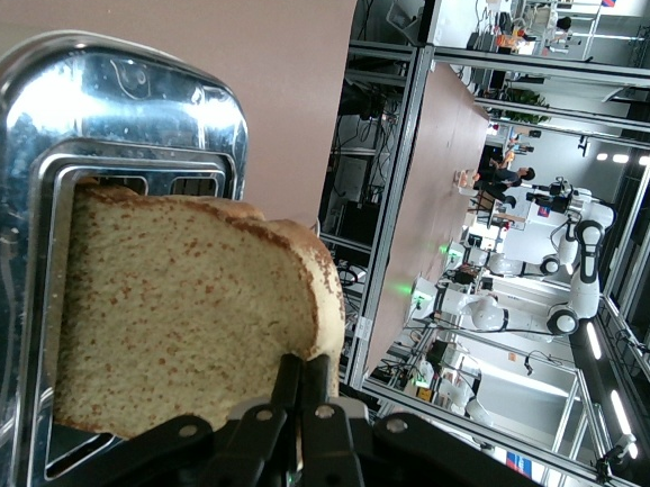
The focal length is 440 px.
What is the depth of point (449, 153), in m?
1.997
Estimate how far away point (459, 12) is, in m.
1.523
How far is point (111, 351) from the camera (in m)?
0.179
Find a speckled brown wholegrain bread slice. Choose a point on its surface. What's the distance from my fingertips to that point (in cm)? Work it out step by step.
Where the fingertips would meet: at (304, 377), depth ~ 16.4 cm
Speckled brown wholegrain bread slice: at (184, 307), depth ~ 16.7 cm
Forward = object depth - fingertip depth = 16.7 - 16.4 = 0.3 cm
Right of the fingertips ~ -4.6 cm
Down from the fingertips ~ -2.6 cm
Straight-line distance = sqrt(forward**2 + right**2 + down**2) = sqrt(0.3**2 + (-4.6)**2 + (-2.6)**2) = 5.3 cm
